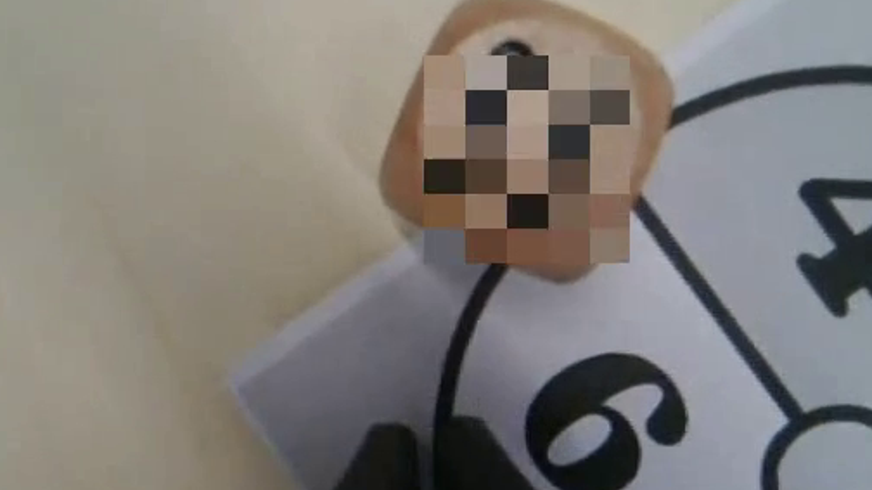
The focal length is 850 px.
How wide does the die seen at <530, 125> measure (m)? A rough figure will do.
About 0.03 m.
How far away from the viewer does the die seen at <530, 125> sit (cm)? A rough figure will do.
Its depth is about 10 cm.
